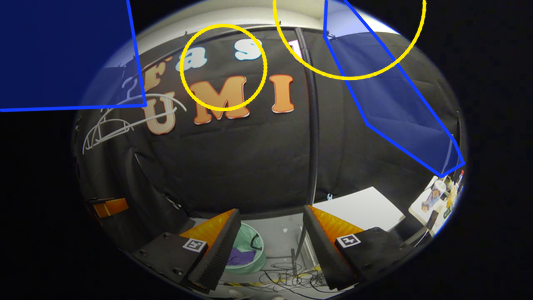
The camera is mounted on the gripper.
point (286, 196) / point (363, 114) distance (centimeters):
111
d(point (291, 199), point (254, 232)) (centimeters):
71
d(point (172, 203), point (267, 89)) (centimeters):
150
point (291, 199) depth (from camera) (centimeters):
127
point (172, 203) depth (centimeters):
105
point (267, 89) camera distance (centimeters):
81
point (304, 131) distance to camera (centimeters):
97
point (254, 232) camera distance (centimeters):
64
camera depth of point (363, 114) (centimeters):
85
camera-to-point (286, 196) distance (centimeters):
124
